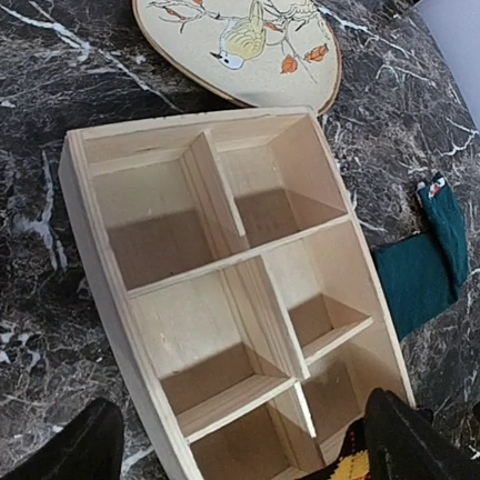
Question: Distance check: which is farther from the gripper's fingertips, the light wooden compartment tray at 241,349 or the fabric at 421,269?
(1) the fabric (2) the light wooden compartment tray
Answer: (1) the fabric

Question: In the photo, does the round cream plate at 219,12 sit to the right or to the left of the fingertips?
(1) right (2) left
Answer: (2) left

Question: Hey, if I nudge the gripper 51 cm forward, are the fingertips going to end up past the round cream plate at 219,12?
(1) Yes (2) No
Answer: (1) Yes

